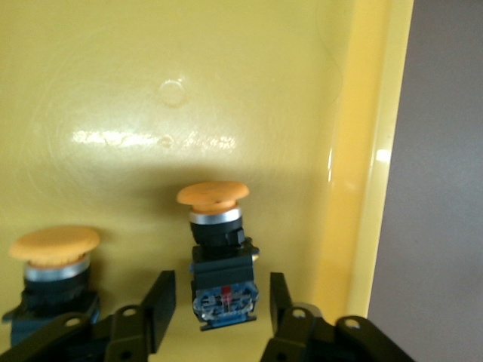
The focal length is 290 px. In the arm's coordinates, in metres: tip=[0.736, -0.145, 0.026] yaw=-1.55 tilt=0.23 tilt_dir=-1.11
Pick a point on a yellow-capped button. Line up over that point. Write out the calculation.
Yellow-capped button: at (220, 260)
Going straight down, the gripper lands at: (224, 288)
Offset right in the picture ≈ -0.003 m
Offset up in the picture ≈ 0.018 m
Picture right, in the arm's axes = (cos(yaw), sin(yaw)) = (cos(-1.55), sin(-1.55)) = (0.021, -1.000)
Picture up, in the arm's axes = (-sin(yaw), cos(yaw)) = (1.000, 0.021)
Move = offset right × picture right + offset up × picture up = -0.003 × (0.021, -1.000) + 0.018 × (1.000, 0.021) = (0.018, 0.003) m
Goal = tip + move = (0.736, -0.145) + (0.018, 0.003) = (0.754, -0.142) m
Length of the move = √(0.018² + 0.003²) = 0.018 m
Already lined up (within 0.02 m)? 0.018 < 0.02, so yes
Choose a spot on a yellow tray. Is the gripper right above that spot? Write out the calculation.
Yellow tray: at (362, 151)
Going straight down, the gripper lands at: (224, 288)
Offset right in the picture ≈ 0.091 m
Offset up in the picture ≈ 0.077 m
Picture right, in the arm's axes = (cos(yaw), sin(yaw)) = (cos(-1.55), sin(-1.55)) = (0.021, -1.000)
Picture up, in the arm's axes = (-sin(yaw), cos(yaw)) = (1.000, 0.021)
Move = offset right × picture right + offset up × picture up = 0.091 × (0.021, -1.000) + 0.077 × (1.000, 0.021) = (0.079, -0.089) m
Goal = tip + move = (0.736, -0.145) + (0.079, -0.089) = (0.815, -0.234) m
Length of the move = √(0.079² + (-0.089)²) = 0.119 m
Lined up (within 0.02 m)? 0.119 ≥ 0.02, so no
